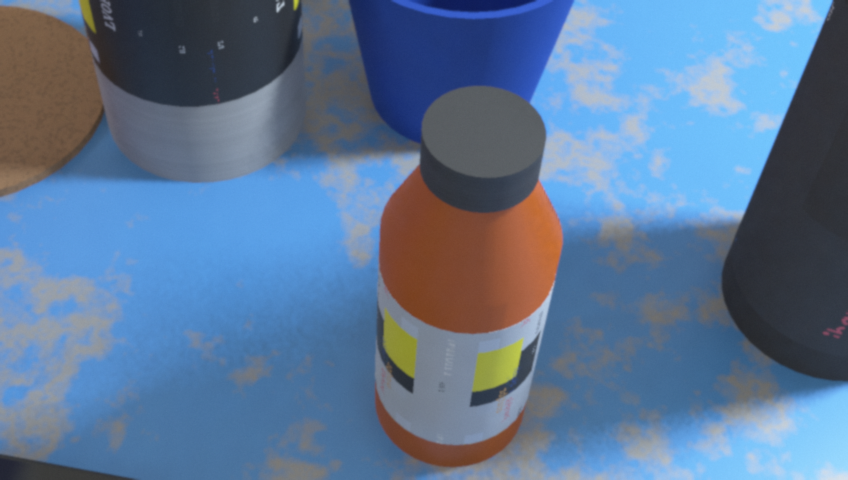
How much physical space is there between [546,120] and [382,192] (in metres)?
0.07

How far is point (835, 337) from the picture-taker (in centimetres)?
37.5

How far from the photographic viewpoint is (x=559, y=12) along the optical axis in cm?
40.0

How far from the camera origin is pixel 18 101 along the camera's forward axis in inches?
17.68

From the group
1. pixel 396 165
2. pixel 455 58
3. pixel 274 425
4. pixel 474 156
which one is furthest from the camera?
pixel 396 165

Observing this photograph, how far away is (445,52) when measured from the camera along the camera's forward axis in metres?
0.40

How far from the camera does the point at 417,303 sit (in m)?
0.30

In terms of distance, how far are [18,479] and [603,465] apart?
0.18 metres

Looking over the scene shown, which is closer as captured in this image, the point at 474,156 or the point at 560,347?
the point at 474,156

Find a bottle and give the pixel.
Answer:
(465, 280)

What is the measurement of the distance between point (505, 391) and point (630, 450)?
60 millimetres

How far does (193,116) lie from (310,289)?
0.236ft

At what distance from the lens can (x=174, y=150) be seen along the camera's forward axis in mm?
420

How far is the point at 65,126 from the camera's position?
0.44 metres

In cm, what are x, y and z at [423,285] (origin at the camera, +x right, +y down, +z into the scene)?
(0.0, 1.2, 29.9)

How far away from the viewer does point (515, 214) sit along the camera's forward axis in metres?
0.29

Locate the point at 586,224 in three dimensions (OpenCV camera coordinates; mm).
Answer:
(59, -6, 430)

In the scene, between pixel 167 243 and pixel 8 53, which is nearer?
pixel 167 243
